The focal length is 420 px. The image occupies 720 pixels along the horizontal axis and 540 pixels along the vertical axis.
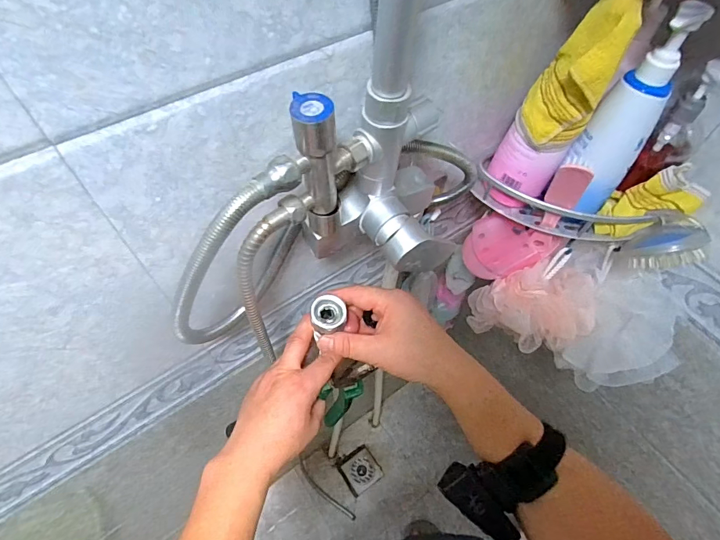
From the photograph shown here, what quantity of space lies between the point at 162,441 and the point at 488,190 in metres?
0.545

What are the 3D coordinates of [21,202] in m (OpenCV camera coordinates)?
(-0.189, -0.038, 0.234)

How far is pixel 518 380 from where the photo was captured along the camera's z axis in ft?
3.333

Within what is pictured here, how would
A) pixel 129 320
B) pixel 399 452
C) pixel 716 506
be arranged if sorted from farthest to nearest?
pixel 399 452
pixel 716 506
pixel 129 320

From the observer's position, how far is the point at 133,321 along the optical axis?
1.194 feet

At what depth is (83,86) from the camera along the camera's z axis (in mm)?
214

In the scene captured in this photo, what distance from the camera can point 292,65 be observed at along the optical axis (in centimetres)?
27.8

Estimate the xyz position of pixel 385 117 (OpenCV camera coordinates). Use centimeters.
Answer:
(1.8, -10.8, 29.5)

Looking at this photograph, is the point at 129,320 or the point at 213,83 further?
the point at 129,320

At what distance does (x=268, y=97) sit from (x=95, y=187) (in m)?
0.123

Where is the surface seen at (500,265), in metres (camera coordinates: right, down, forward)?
(0.192, -0.006, 0.573)

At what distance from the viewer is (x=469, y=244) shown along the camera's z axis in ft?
1.931

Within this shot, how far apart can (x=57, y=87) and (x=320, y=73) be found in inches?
6.27

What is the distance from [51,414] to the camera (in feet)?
1.259

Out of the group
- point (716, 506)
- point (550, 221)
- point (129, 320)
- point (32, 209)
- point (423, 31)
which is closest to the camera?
point (32, 209)

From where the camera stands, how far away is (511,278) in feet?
1.855

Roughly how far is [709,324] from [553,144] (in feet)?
1.126

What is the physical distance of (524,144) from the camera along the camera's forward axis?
45.8cm

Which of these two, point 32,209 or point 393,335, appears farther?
point 393,335

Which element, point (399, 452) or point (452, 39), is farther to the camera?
point (399, 452)

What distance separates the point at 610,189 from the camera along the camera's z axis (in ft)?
1.570

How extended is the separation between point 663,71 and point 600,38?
0.084 meters

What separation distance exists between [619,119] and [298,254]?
0.351m
